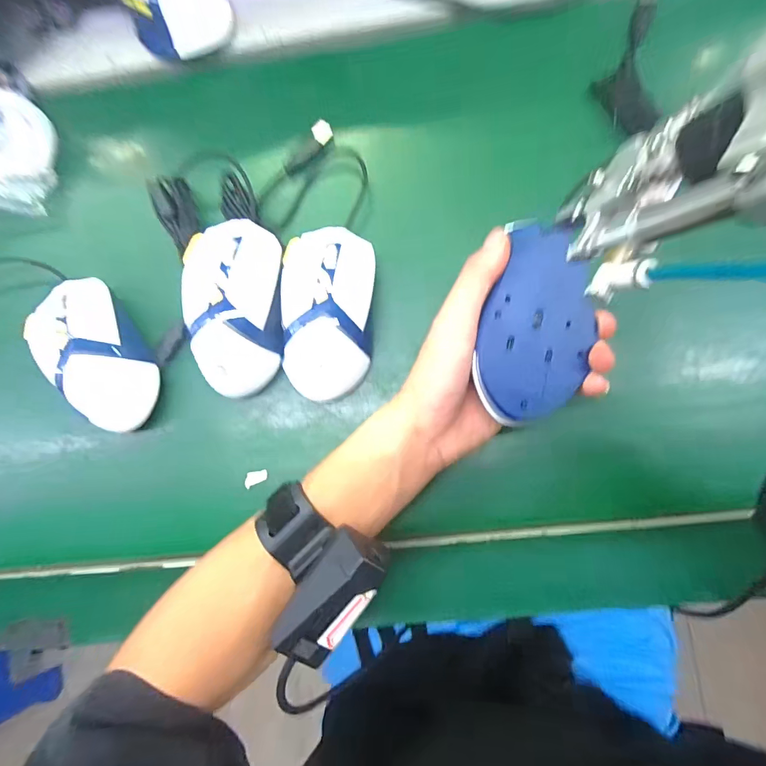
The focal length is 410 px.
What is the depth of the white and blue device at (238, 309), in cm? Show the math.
Endpoints: (232, 219), (231, 398)
Physical span: about 13.0 cm
Span in pixels = sqrt((232 - 231)^2 + (398 - 219)^2) = 179 px
Depth = focal length * physical span / span in pixels = 410 * 13.0 / 179 = 29.8 cm
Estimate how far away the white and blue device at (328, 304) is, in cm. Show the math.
Endpoints: (328, 226), (328, 402)
Physical span: about 12.8 cm
Span in pixels = 402 - 226 = 176 px
Depth = focal length * physical span / span in pixels = 410 * 12.8 / 176 = 29.8 cm
